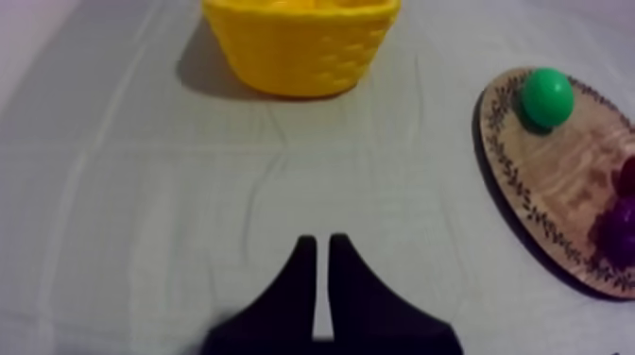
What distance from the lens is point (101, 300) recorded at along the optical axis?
24.4 cm

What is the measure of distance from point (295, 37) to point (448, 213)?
0.203m

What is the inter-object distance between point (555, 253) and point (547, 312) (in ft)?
0.181

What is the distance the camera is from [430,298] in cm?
26.1

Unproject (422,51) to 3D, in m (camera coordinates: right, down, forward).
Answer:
(0.141, -0.172, 0.450)

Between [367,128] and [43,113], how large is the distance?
0.399 m

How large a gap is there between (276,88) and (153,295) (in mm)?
229

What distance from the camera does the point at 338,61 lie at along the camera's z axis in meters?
0.331

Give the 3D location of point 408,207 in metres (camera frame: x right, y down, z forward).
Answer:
(0.079, 0.023, 0.309)

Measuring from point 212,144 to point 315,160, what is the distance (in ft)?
0.330

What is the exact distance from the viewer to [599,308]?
24.7 centimetres

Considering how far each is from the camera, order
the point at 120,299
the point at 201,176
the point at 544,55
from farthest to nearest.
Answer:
the point at 544,55
the point at 201,176
the point at 120,299

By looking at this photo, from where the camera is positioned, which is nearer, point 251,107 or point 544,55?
point 251,107

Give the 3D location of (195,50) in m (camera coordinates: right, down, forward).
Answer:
(-0.158, -0.169, 0.435)

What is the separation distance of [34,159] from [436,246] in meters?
0.428

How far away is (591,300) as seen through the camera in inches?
9.93

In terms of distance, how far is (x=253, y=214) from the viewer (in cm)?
29.9

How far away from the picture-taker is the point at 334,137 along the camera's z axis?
1.157 ft

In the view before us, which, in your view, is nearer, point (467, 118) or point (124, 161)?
point (124, 161)

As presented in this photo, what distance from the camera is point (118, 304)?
244 mm

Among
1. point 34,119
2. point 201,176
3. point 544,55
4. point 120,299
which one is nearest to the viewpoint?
point 120,299

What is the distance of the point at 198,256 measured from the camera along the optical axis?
274 millimetres

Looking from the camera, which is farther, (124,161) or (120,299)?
(124,161)
